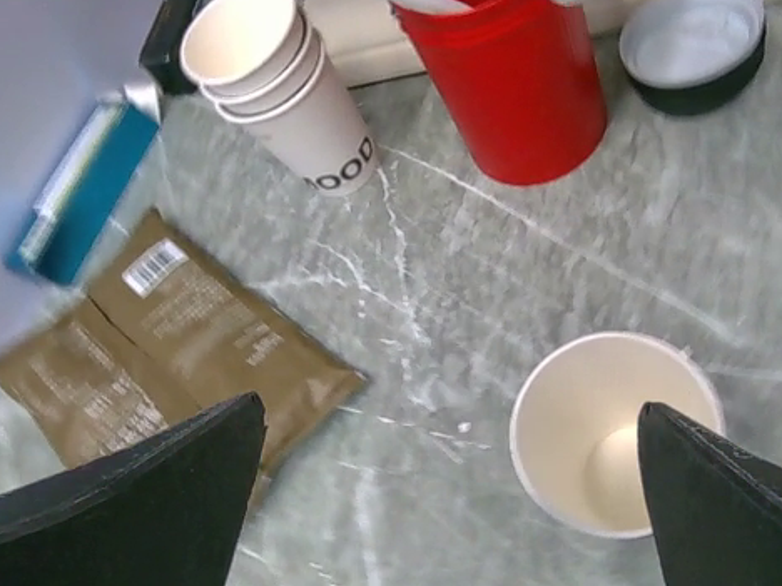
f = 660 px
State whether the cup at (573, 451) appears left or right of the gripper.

right

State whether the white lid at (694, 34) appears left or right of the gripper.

right

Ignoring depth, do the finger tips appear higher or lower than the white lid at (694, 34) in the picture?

lower

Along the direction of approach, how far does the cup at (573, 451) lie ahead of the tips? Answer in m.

0.098 m

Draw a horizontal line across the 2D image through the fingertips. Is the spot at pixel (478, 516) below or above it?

below

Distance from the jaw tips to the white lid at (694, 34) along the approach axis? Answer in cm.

34.6 cm

